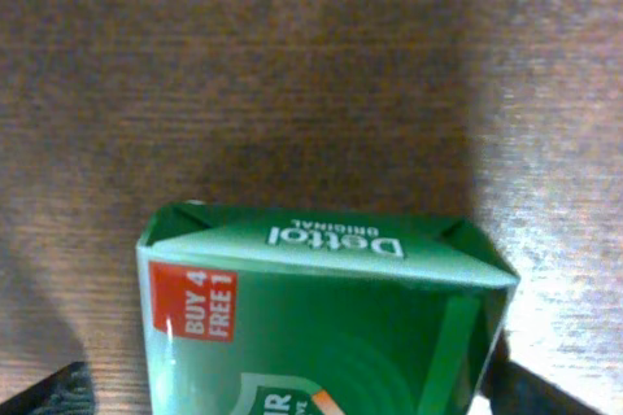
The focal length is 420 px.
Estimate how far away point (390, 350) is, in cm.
6.2
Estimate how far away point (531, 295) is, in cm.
8.8
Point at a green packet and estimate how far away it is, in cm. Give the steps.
Position in the image: (325, 313)
Endpoints: (146, 335), (496, 335)
Size in the image = 496 - 146 = 350 px
Actual size ~ 5.2 cm
Depth = focal length * actual size / size in the image = 420 * 5.2 / 350 = 6.2 cm
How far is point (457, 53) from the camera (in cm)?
7.0
